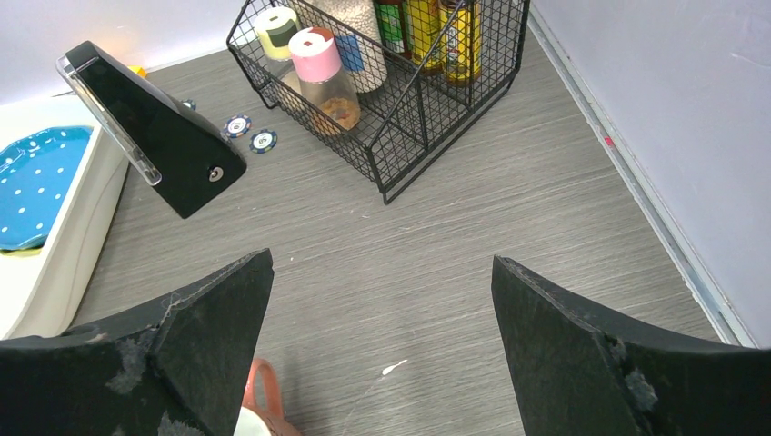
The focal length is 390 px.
Q: Fingertips: closer than 10 centimeters to the mug?
A: no
